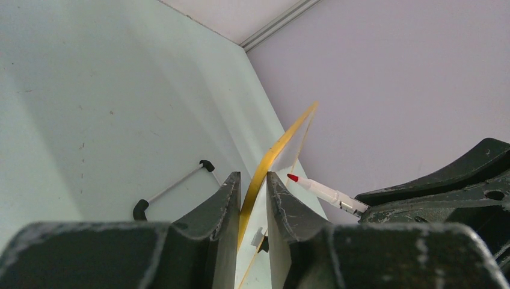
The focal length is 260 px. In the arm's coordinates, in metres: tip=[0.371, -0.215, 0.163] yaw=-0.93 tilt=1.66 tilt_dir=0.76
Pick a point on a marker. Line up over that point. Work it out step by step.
Marker: at (330, 195)
Spot straight below the gripper: (97, 256)
Error right in the image ≈ 0.046 m
Error up in the image ≈ 0.003 m
Image right, in the arm's axes = (cos(yaw), sin(yaw)) = (cos(-0.93), sin(-0.93)) = (0.598, -0.802)
Image up, in the arm's axes = (-sin(yaw), cos(yaw)) = (0.802, 0.598)
Move = error right · image right + error up · image up = 0.046 · (0.598, -0.802) + 0.003 · (0.802, 0.598) = (0.030, -0.035) m
New position = tip + move = (0.371, -0.215) + (0.030, -0.035) = (0.401, -0.250) m
Distance to move = √(0.030² + (-0.035)²) = 0.046 m
Already lined up (within 0.02 m)? 0.046 ≥ 0.02, so no
